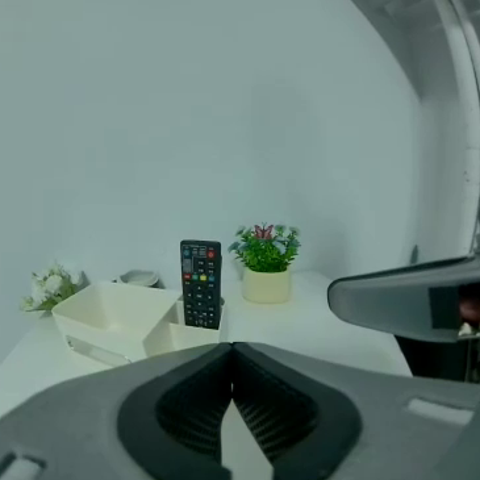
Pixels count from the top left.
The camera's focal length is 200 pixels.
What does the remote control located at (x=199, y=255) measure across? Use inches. 1.9 in.
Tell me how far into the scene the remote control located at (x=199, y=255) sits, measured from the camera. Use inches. 9.2 in.
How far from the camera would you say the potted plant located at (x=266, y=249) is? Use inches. 17.7 in.
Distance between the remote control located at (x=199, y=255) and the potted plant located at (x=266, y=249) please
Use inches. 9.6 in.
